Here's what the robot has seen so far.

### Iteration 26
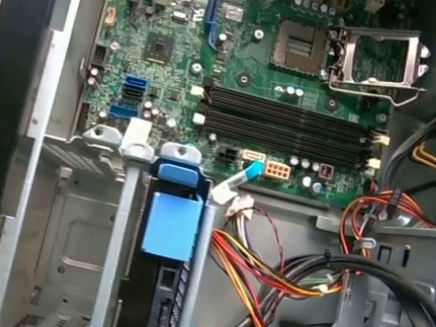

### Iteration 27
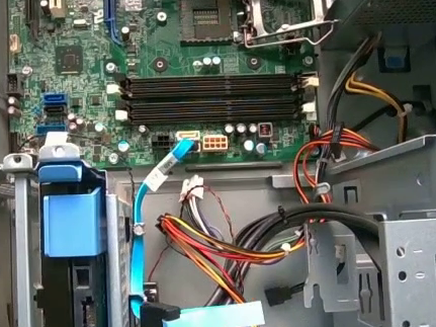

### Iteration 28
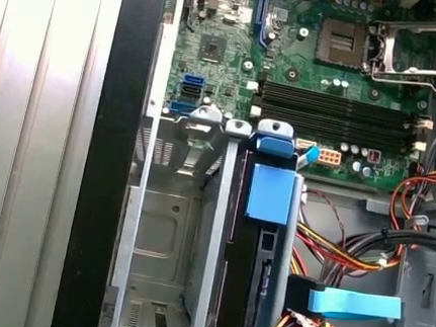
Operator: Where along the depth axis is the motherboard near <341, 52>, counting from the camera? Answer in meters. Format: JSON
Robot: {"answer_m": 0.366}
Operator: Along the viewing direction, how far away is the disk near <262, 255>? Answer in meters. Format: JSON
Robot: {"answer_m": 0.192}
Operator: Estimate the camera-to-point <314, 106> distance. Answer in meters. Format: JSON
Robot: {"answer_m": 0.352}
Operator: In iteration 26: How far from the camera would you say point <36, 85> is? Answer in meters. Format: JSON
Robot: {"answer_m": 0.154}
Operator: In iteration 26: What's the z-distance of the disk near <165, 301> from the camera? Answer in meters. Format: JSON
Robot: {"answer_m": 0.169}
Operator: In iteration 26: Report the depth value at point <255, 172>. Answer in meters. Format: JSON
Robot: {"answer_m": 0.275}
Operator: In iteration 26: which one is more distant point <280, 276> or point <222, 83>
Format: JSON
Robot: {"answer": "point <222, 83>"}
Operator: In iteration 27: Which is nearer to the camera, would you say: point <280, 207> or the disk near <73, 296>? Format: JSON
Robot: {"answer": "disk near <73, 296>"}
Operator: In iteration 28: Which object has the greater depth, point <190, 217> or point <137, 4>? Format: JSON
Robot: {"answer": "point <190, 217>"}
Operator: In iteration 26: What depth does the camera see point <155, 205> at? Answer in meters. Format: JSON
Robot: {"answer_m": 0.167}
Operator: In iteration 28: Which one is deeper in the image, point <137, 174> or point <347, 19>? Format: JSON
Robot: {"answer": "point <347, 19>"}
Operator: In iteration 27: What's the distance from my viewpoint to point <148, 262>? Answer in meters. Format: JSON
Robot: {"answer_m": 0.305}
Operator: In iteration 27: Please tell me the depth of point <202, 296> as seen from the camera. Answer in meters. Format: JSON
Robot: {"answer_m": 0.314}
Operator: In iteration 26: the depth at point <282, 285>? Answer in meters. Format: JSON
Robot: {"answer_m": 0.261}
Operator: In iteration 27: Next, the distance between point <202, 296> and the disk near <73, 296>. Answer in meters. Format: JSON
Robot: {"answer_m": 0.167}
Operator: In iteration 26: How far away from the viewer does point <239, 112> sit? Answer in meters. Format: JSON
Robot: {"answer_m": 0.324}
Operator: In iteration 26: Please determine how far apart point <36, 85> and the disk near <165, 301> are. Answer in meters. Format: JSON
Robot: {"answer_m": 0.104}
